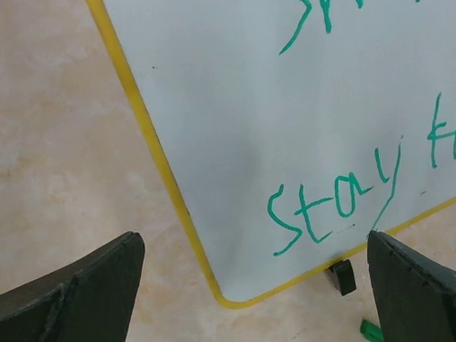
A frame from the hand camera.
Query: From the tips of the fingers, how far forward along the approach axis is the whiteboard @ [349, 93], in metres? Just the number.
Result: 0.100
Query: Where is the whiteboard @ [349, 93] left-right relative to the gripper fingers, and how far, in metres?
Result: 0.053 to the right
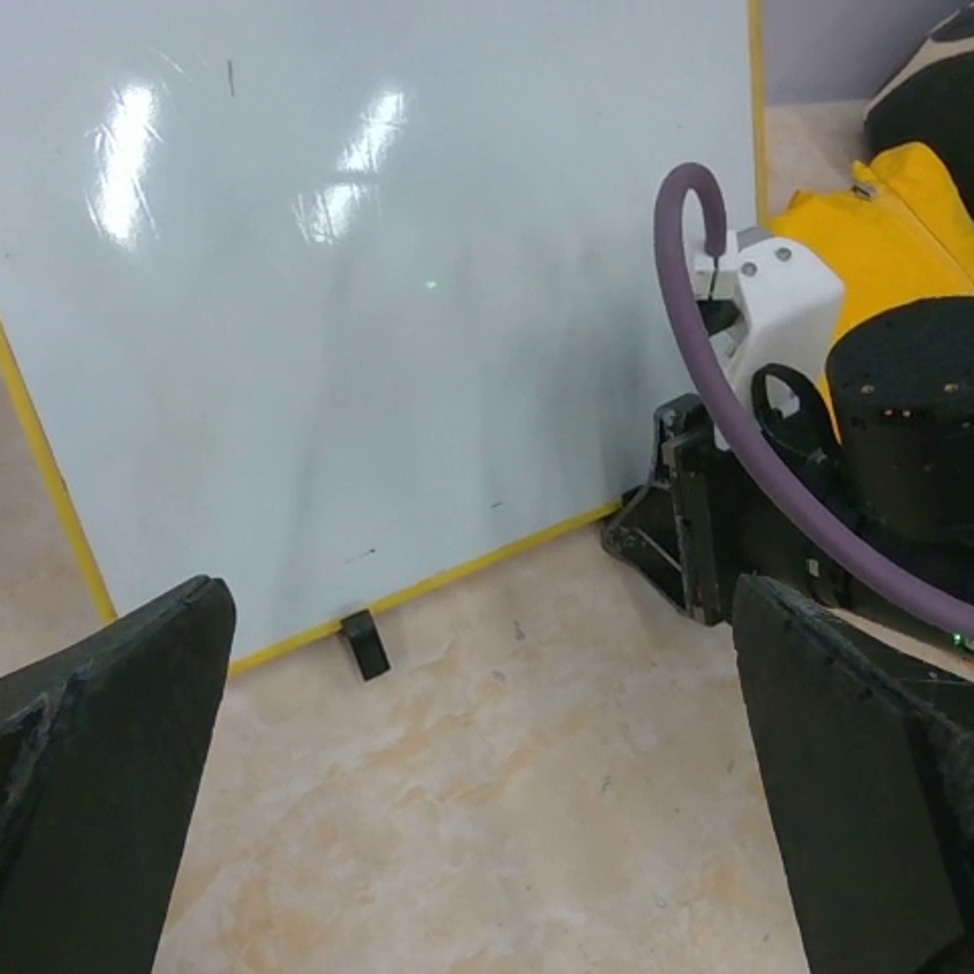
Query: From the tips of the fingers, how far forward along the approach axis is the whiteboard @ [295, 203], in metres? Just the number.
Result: 0.206
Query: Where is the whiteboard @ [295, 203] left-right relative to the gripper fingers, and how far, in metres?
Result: 0.068 to the left
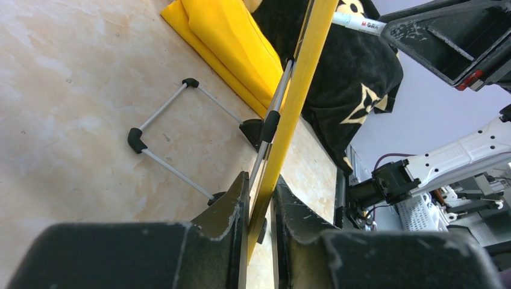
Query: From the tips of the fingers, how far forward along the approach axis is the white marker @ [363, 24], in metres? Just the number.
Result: 0.132
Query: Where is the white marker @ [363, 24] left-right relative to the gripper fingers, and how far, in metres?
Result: 0.085 to the right
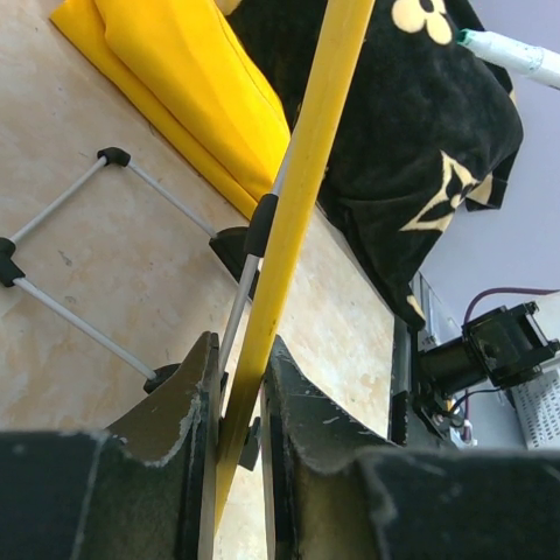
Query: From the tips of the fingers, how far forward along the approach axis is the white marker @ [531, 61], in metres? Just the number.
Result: 0.080
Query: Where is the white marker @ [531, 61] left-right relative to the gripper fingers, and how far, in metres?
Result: 0.096 to the right
